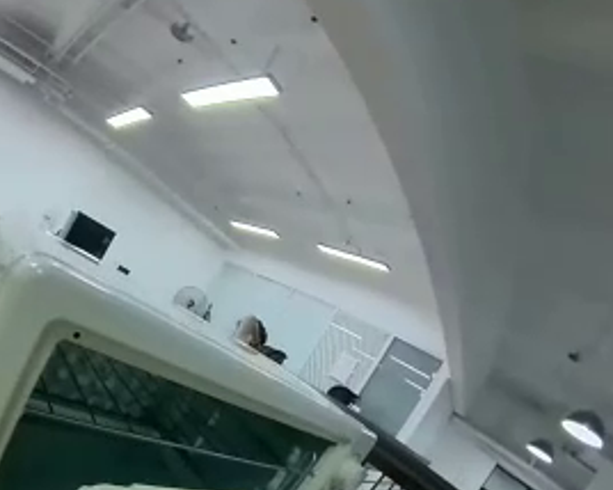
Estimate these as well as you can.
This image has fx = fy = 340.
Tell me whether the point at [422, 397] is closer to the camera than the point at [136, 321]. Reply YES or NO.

NO

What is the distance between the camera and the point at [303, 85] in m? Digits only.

3.69

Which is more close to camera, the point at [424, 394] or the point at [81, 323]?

point at [81, 323]

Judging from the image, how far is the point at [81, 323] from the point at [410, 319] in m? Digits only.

5.86

